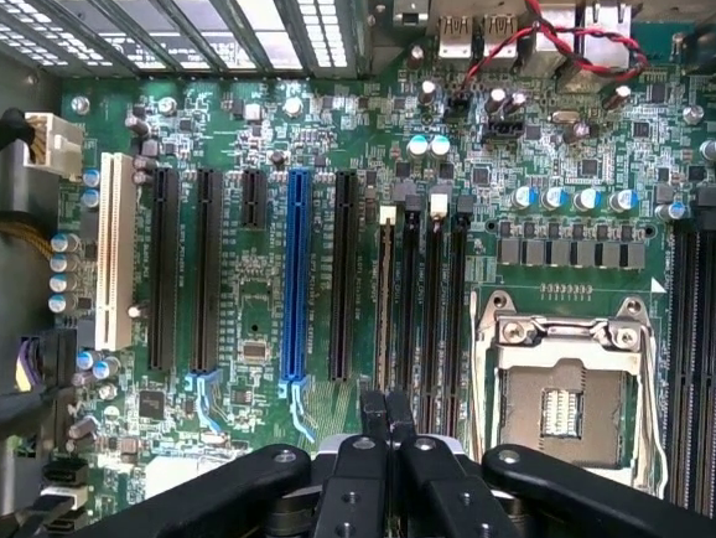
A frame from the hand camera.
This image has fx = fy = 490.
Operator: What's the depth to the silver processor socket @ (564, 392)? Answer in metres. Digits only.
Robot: 0.209
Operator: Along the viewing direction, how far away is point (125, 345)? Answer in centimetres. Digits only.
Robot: 21.4
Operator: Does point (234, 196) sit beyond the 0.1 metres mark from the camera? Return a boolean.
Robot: true
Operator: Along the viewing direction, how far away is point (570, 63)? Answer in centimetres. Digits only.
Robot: 19.1
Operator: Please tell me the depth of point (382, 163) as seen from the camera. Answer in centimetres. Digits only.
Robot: 21.4
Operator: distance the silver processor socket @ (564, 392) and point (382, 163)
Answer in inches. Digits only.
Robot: 4.9
